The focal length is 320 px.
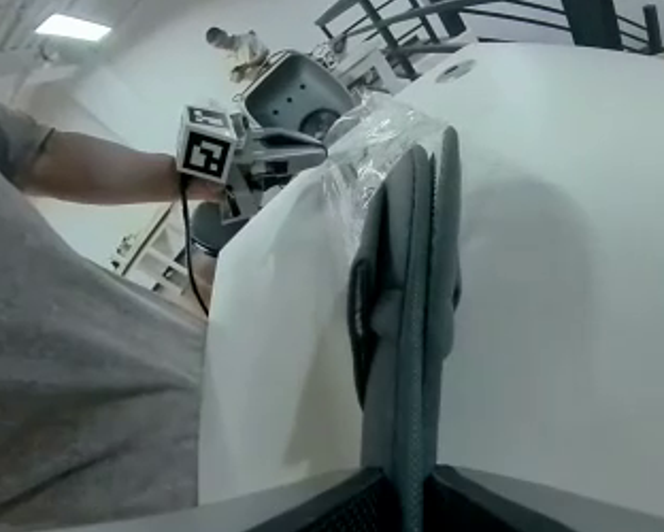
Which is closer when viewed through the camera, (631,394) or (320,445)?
(631,394)

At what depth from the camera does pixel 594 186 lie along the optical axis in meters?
0.167

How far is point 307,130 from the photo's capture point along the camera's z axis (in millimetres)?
1206

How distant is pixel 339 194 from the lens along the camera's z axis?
410mm

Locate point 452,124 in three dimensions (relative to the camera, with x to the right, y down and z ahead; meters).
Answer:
(0.129, -0.165, 0.337)

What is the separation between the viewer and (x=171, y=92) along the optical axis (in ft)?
12.192

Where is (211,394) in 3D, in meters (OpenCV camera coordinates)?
(-0.140, 0.140, 0.345)

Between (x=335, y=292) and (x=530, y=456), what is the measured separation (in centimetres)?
21.0

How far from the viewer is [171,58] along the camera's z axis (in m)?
3.535

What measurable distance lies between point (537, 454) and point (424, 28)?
392.1 cm

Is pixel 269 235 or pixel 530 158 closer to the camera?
pixel 530 158

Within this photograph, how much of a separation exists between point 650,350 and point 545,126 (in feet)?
0.708

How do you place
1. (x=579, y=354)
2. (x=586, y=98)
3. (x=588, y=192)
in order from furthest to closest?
(x=586, y=98)
(x=588, y=192)
(x=579, y=354)

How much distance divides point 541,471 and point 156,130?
479.1cm

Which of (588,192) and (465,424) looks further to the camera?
(588,192)

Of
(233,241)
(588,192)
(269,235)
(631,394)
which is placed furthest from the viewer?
(233,241)

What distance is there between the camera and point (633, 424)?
0.086 meters

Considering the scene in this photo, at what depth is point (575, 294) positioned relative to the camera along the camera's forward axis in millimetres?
139

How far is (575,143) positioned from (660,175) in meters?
0.075

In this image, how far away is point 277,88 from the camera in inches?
45.97

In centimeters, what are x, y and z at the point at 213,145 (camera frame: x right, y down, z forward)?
(-14.6, -14.6, 39.0)

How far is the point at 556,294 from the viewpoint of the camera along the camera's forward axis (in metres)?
0.147

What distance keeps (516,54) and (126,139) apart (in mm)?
4773
